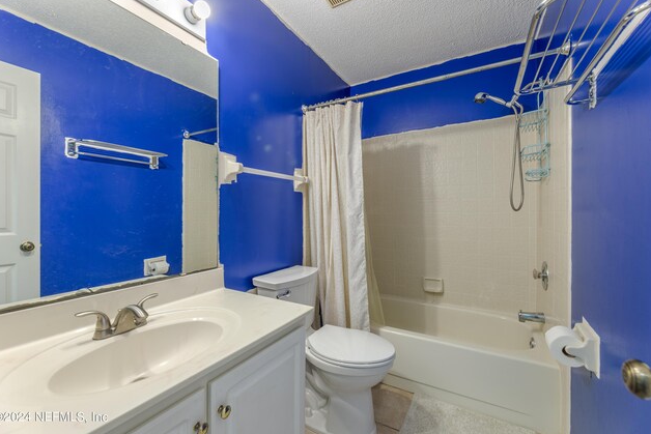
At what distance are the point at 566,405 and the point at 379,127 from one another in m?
2.20

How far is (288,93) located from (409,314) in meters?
2.03

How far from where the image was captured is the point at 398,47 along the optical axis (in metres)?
2.03

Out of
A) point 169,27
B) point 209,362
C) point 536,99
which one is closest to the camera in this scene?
point 209,362

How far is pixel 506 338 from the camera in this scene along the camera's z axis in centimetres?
199

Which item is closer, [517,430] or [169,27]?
[169,27]

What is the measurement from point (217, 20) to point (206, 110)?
1.55 ft

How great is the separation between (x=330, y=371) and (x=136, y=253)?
98 centimetres

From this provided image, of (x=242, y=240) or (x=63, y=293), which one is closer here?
(x=63, y=293)

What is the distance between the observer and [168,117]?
1.13m

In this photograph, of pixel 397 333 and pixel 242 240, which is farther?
pixel 397 333

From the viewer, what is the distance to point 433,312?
89.3 inches

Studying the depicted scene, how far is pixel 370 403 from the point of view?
139 cm

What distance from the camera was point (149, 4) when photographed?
106 centimetres

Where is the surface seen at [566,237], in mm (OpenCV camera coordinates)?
(1060, 91, 1180)

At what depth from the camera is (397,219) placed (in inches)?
97.4

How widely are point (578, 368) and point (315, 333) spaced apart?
3.71ft

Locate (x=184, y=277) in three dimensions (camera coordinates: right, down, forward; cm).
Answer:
(-60, 26, 115)

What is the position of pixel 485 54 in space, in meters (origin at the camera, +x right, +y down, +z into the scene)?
(1.25, -1.27, 2.09)

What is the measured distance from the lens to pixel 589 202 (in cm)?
89

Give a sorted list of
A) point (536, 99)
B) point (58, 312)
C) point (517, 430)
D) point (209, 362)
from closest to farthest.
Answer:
1. point (209, 362)
2. point (58, 312)
3. point (517, 430)
4. point (536, 99)

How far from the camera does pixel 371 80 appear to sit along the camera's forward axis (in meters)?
2.51

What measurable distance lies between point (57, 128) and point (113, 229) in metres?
0.34
